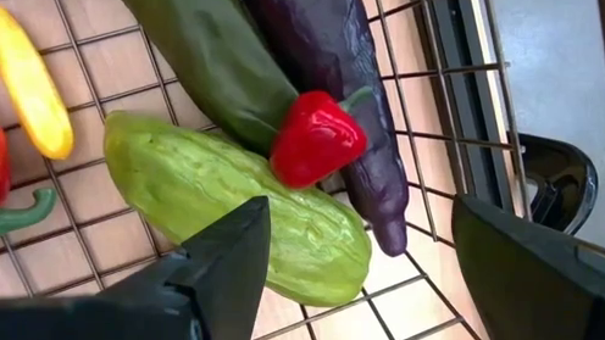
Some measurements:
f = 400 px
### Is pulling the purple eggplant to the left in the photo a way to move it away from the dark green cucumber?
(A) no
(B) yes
(A)

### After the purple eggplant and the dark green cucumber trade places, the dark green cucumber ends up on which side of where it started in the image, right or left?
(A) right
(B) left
(A)

